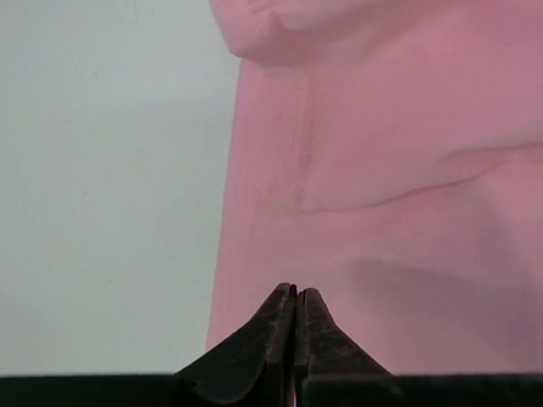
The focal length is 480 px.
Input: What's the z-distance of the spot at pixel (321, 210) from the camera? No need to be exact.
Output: The camera is 7 inches from the spot at pixel (321, 210).
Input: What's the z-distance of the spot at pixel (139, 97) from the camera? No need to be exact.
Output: The camera is 9 inches from the spot at pixel (139, 97).
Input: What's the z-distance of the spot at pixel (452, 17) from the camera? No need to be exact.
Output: The camera is 6 inches from the spot at pixel (452, 17).
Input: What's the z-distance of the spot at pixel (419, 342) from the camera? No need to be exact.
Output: The camera is 7 inches from the spot at pixel (419, 342).
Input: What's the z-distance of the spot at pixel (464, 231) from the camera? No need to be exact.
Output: The camera is 6 inches from the spot at pixel (464, 231).
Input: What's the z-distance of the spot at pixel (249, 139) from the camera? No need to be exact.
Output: The camera is 8 inches from the spot at pixel (249, 139).
